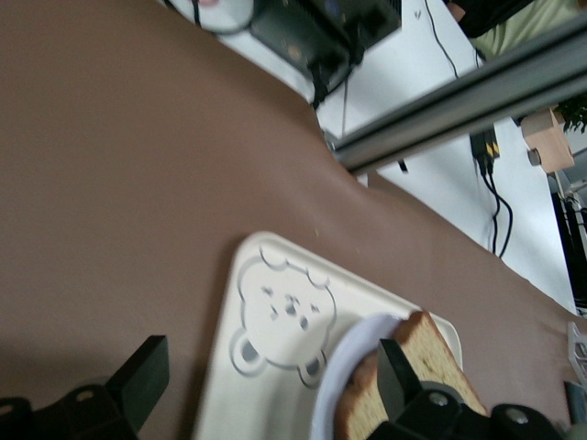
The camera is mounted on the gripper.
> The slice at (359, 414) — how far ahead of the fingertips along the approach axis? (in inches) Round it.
4 inches.
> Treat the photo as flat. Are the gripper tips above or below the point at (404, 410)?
Above.
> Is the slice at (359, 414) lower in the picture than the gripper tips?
Yes.
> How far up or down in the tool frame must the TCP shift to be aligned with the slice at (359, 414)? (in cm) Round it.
9 centimeters down.
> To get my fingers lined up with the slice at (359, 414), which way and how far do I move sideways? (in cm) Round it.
6 centimeters to the right.
